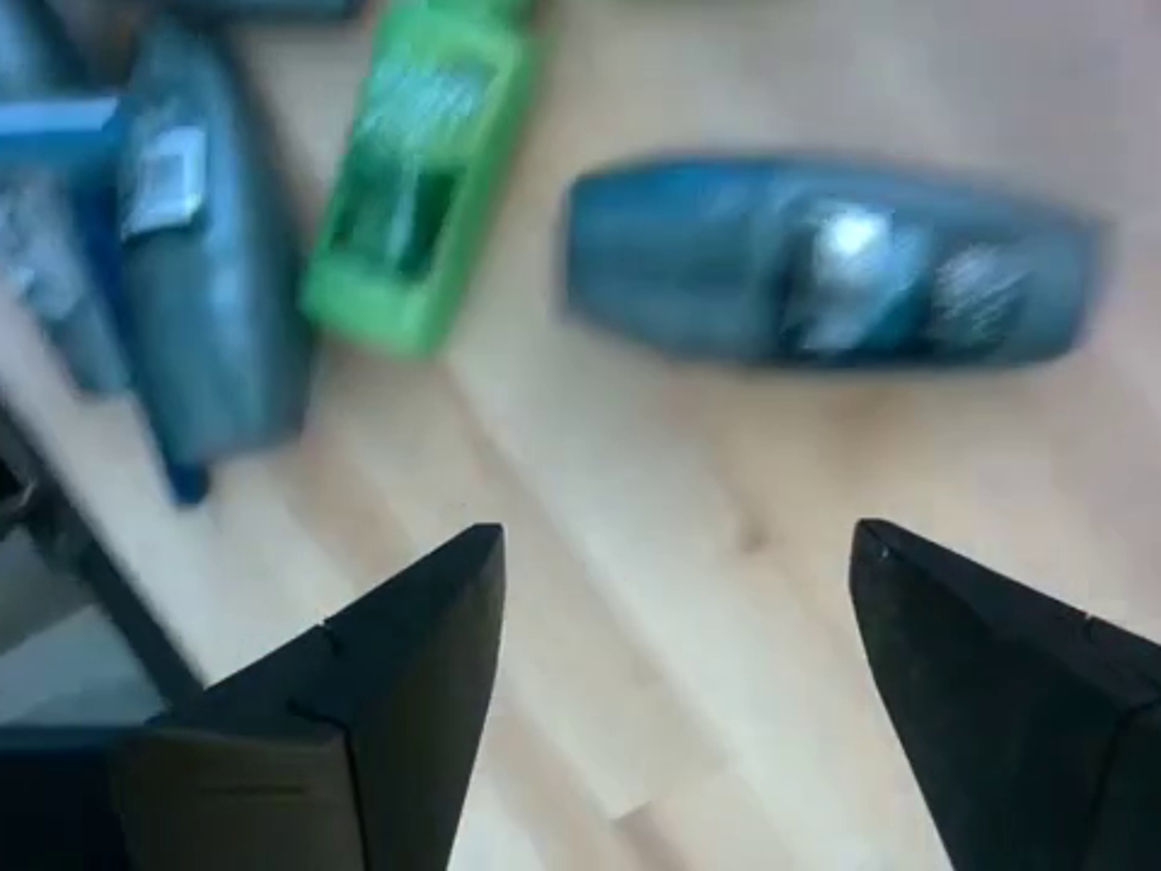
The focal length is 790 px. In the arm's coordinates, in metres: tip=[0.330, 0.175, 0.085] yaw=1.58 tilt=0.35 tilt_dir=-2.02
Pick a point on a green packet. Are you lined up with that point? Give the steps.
Green packet: pixel (419, 168)
Where the gripper would land: (780, 438)
Error right in the image ~ -0.080 m
Error up in the image ~ 0.064 m
Image right, in the arm's axes = (cos(yaw), sin(yaw)) = (cos(1.58), sin(1.58)) = (-0.009, 1.000)
Image up, in the arm's axes = (-sin(yaw), cos(yaw)) = (-1.000, -0.009)
Move = error right * image right + error up * image up = -0.080 * (-0.009, 1.000) + 0.064 * (-1.000, -0.009) = (-0.063, -0.081) m
New position = tip + move = (0.330, 0.175) + (-0.063, -0.081) = (0.267, 0.094) m
Length of the move = sqrt((-0.063)**2 + (-0.081)**2) = 0.103 m
Lined up (within 0.02 m)? 0.103 >= 0.02, so no
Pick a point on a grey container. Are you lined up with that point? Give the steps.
Grey container: pixel (833, 262)
Where the gripper would land: (780, 438)
Error right in the image ~ 0.013 m
Error up in the image ~ 0.042 m
Image right, in the arm's axes = (cos(yaw), sin(yaw)) = (cos(1.58), sin(1.58)) = (-0.009, 1.000)
Image up, in the arm's axes = (-sin(yaw), cos(yaw)) = (-1.000, -0.009)
Move = error right * image right + error up * image up = 0.013 * (-0.009, 1.000) + 0.042 * (-1.000, -0.009) = (-0.042, 0.013) m
New position = tip + move = (0.330, 0.175) + (-0.042, 0.013) = (0.288, 0.188) m
Length of the move = sqrt((-0.042)**2 + 0.013**2) = 0.044 m
Lined up (within 0.02 m)? 0.044 >= 0.02, so no
